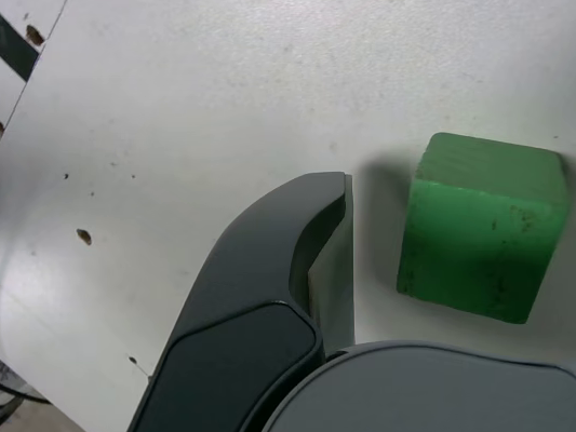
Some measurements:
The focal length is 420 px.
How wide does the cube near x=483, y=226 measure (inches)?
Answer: ~1.4 in.
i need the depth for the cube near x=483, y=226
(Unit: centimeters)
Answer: ~10.3 cm.
